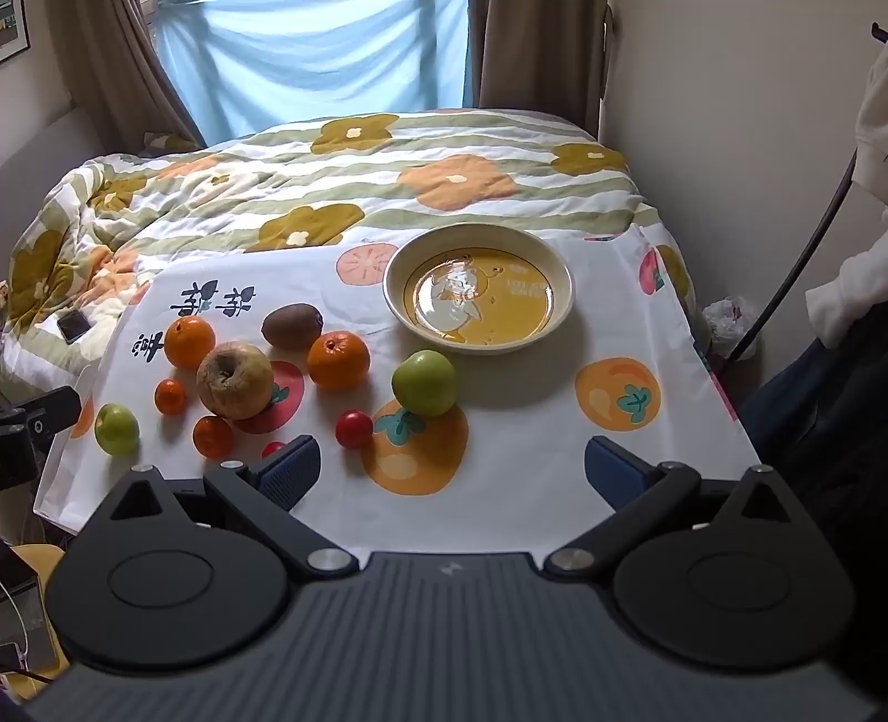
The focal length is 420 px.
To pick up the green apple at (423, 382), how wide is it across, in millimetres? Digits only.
53
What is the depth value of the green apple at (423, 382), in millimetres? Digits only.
337
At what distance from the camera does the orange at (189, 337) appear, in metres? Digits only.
0.371
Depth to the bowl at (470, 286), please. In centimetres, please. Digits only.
46.1
